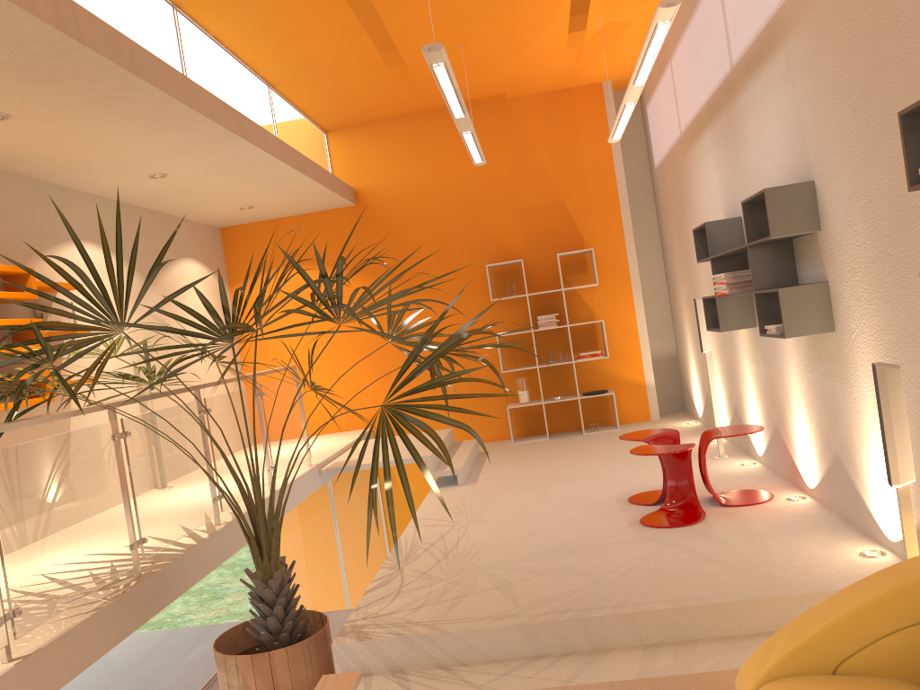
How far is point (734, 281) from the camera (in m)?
5.407
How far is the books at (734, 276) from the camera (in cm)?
541.9
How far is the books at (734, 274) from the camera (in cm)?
541.5
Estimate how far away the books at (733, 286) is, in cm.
542.1
